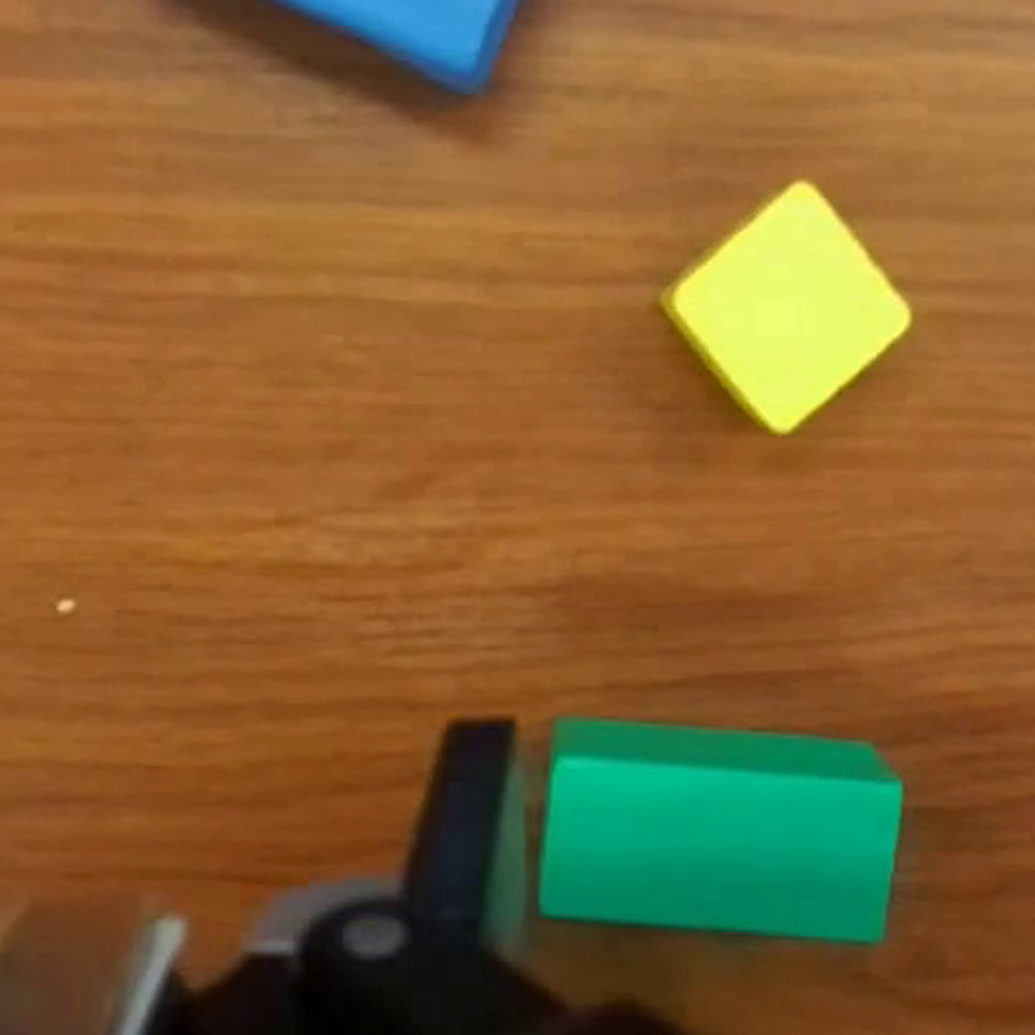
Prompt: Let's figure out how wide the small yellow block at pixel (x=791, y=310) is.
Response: about 3.1 cm

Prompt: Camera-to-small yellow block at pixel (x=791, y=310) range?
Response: about 24.6 cm

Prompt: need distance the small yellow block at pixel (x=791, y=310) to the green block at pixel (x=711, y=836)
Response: about 8.4 cm

